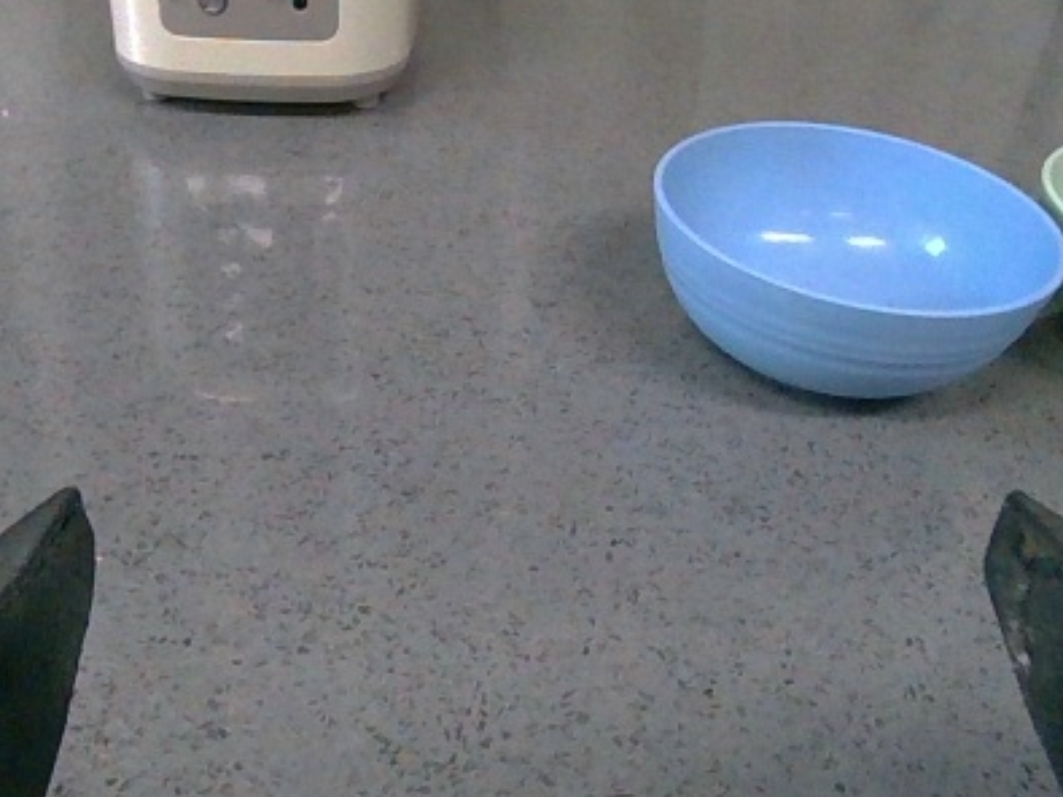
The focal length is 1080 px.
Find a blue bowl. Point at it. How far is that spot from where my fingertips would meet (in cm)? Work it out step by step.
Where the fingertips would meet: pixel (524, 531), depth ≈ 10.2 cm
Blue bowl: pixel (857, 262), depth ≈ 40.8 cm
Forward = object depth - fingertip depth = 40.8 - 10.2 = 30.6 cm
Right of the fingertips ≈ 15.4 cm
Down from the fingertips ≈ -3.7 cm
Straight-line distance = √(forward² + right² + down²) = √(30.6² + 15.4² + (-3.7)²) = 34.5 cm
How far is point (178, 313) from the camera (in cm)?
39.2
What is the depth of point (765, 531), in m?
0.308
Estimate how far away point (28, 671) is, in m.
0.086
